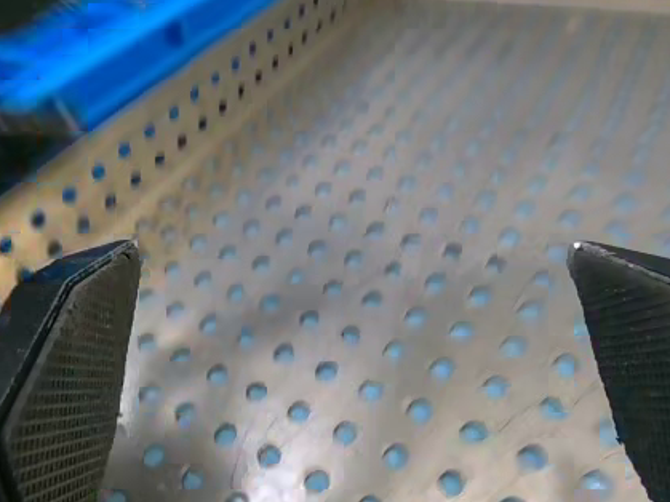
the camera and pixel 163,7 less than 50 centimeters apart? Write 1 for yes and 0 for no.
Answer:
1
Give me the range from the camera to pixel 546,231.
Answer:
23.4 centimeters
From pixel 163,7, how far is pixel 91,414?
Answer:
23.3 centimeters
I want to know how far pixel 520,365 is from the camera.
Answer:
19.3 centimeters
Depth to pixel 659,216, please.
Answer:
23.2 centimeters
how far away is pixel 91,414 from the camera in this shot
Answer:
7.8 centimeters
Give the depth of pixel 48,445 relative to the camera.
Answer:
6.6 centimeters
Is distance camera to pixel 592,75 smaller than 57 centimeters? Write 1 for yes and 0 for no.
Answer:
1
